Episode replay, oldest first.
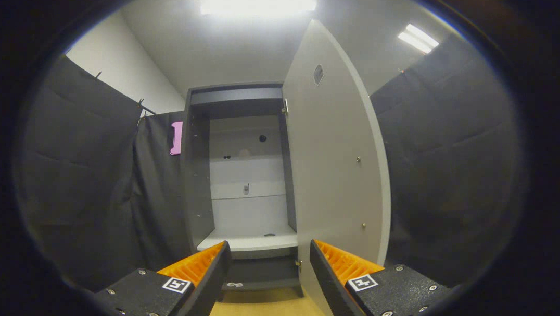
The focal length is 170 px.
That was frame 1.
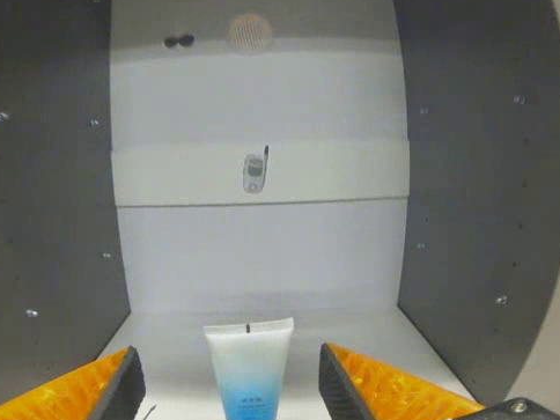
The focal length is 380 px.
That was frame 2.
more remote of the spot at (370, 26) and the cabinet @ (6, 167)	The spot at (370, 26)
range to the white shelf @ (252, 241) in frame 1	0.493 m
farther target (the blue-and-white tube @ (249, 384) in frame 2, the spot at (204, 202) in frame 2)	The spot at (204, 202) in frame 2
